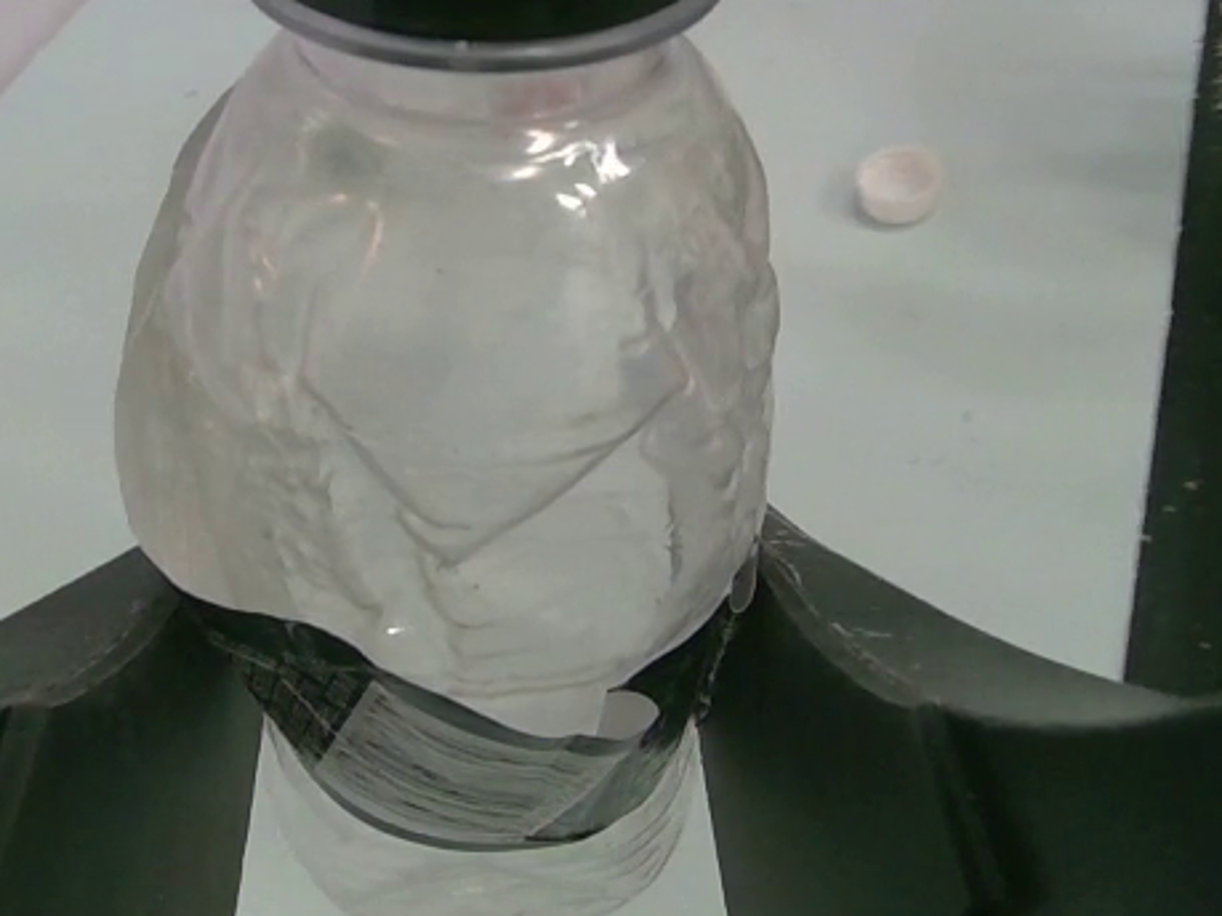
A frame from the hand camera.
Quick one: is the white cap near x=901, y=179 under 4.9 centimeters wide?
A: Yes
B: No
A
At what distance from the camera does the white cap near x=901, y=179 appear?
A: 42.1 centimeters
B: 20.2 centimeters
A
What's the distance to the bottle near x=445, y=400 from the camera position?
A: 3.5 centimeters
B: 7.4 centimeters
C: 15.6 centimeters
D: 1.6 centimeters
B
